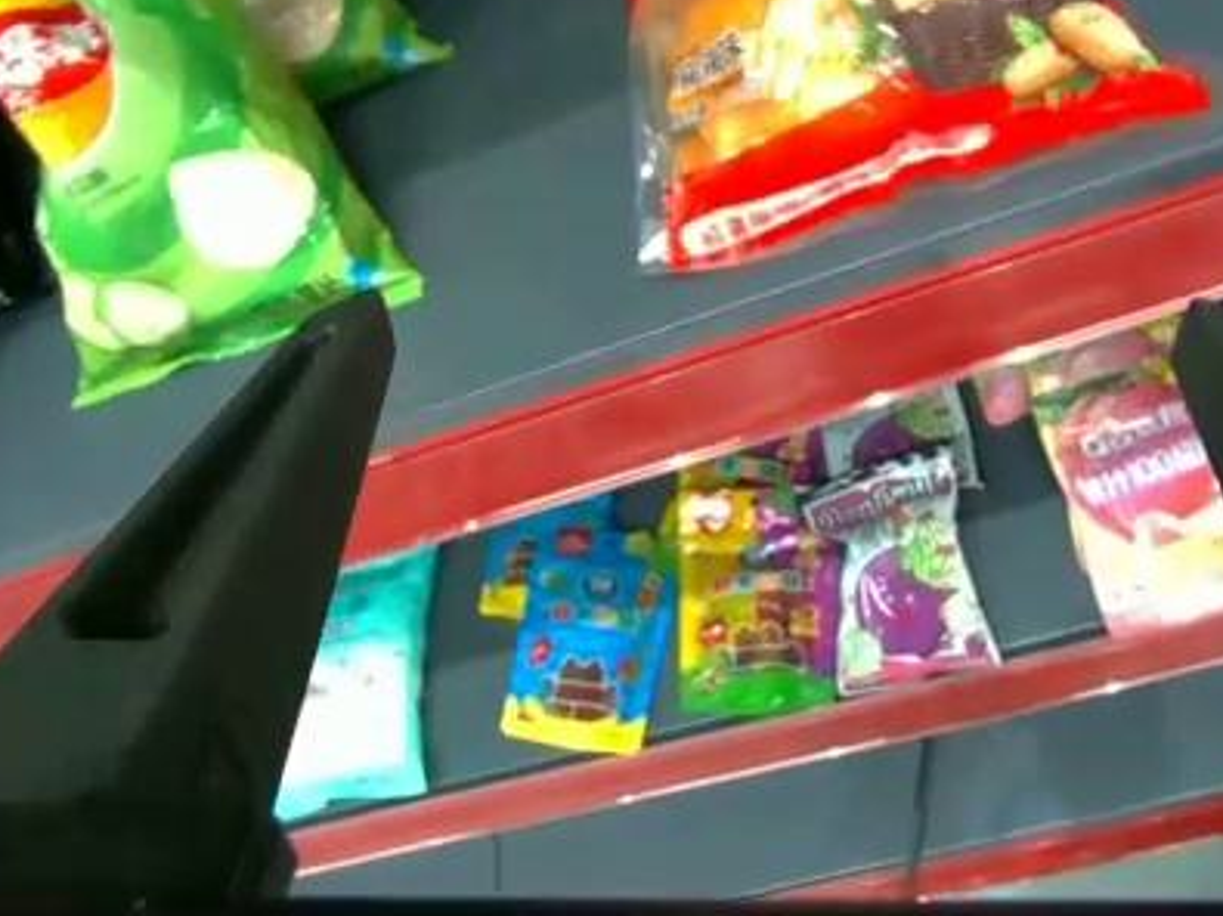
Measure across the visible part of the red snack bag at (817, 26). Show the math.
Actual size ≈ 15.4 cm
Edges: (637, 38), (1116, 7)
Apparent size = sqrt((1116 - 637)^2 + (38 - 7)^2) = 480 px
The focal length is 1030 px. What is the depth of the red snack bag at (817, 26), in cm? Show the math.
Depth = focal length * actual size / apparent size = 1030 * 15.4 / 480 = 33.0 cm
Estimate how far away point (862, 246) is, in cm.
33.1
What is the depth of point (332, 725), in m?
0.747
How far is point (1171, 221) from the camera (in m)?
0.308
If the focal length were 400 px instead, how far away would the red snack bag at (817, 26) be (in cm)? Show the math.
Depth = focal length * actual size / apparent size = 400 * 15.4 / 480 = 12.8 cm
